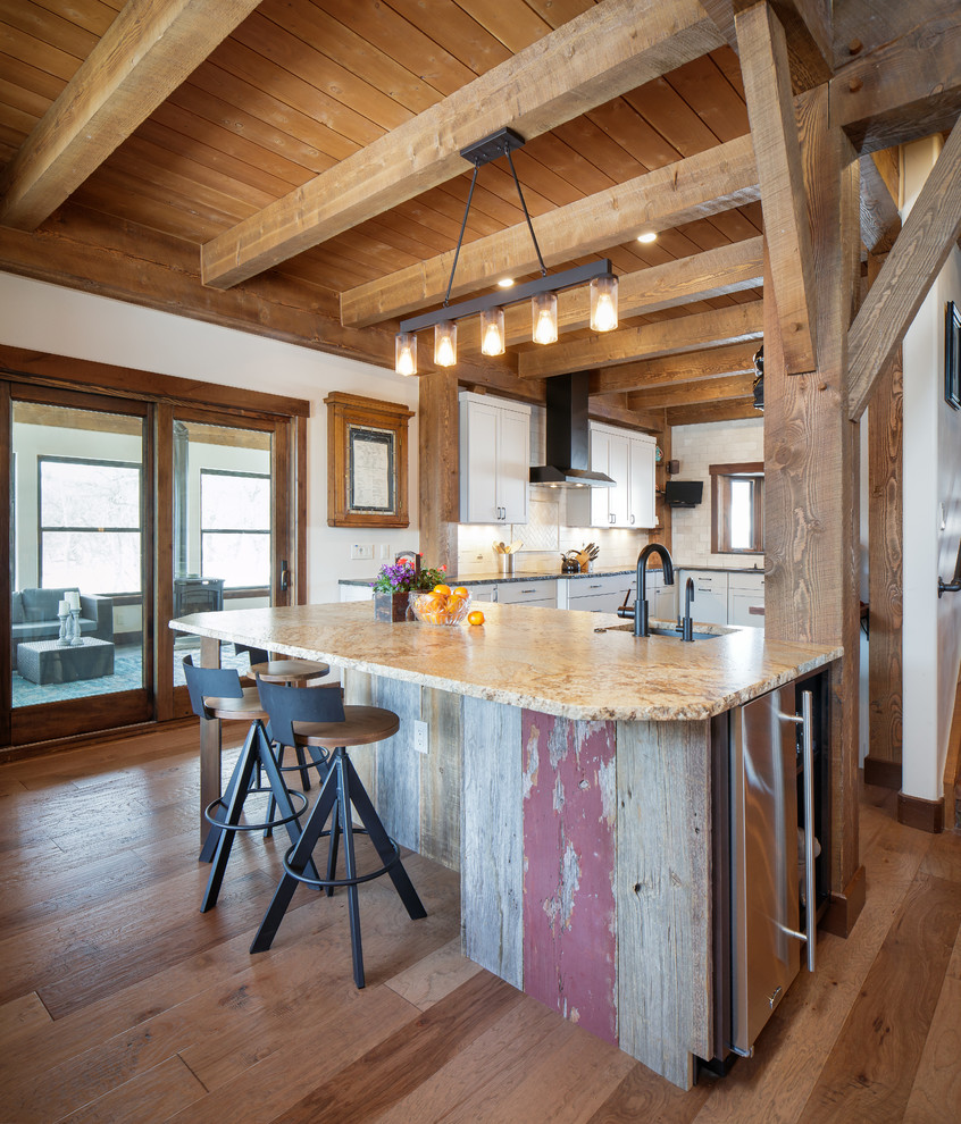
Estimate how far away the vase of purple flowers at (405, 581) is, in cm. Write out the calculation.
Edge pixels: (442, 565), (388, 622)
Physical span ≈ 33.1 cm
Span in pixels = sqrt((442 - 388)^2 + (622 - 565)^2) = 79 px
Focal length ≈ 670 px
Depth = focal length * physical span / span in pixels = 670 * 33.1 / 79 = 280.7 cm
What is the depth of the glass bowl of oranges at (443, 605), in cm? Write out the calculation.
Edge pixels: (409, 603), (469, 605)
Physical span ≈ 24.6 cm
Span in pixels = sqrt((469 - 409)^2 + (605 - 603)^2) = 60 px
Depth = focal length * physical span / span in pixels = 670 * 24.6 / 60 = 274.7 cm
